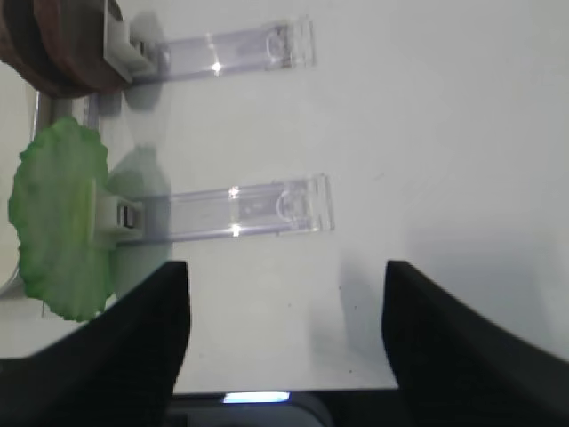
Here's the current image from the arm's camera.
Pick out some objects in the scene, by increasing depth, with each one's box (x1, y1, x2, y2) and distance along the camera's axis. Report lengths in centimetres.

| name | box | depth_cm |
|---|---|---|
| green lettuce leaf | [9, 118, 113, 321] | 22.2 |
| brown toy meat patty | [0, 0, 92, 98] | 25.8 |
| brown toy meat patty | [34, 0, 127, 93] | 25.8 |
| clear plastic strip | [119, 175, 333, 245] | 29.0 |
| clear plastic strip | [133, 17, 316, 85] | 32.4 |

